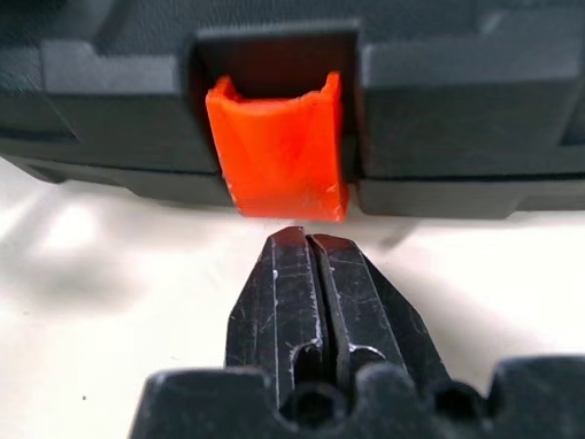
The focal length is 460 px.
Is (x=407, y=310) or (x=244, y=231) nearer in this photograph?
(x=407, y=310)

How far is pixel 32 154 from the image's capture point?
0.435ft

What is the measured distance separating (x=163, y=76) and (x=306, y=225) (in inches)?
2.55

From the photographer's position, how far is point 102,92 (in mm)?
101

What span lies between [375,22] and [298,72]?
0.019m

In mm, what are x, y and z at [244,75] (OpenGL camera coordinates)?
(-11, 32, -100)

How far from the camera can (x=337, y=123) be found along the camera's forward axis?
3.77 inches

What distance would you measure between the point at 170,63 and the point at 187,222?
63mm

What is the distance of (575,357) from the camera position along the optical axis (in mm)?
63

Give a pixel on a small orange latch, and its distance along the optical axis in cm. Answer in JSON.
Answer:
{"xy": [281, 155], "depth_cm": 9.9}

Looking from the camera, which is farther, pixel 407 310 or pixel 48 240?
pixel 48 240

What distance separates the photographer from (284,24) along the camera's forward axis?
91 millimetres

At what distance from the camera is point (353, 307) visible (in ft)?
0.238

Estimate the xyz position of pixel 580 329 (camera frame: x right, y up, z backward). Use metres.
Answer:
(0.072, -0.027, -0.114)

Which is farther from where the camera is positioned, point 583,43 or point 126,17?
point 126,17

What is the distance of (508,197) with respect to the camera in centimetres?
10.9

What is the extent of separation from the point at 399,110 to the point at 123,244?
0.101m

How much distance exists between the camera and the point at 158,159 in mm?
118
